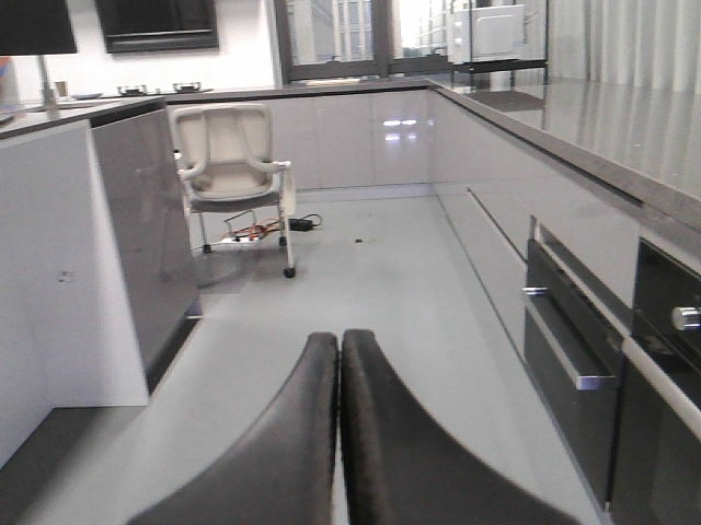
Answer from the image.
The surface at (506, 354) has a depth from the camera of 5.5 feet.
The camera's distance to the surface at (236, 126) comes out to 8.0 feet.
The surface at (516, 259) has a depth from the camera of 5.5 feet.
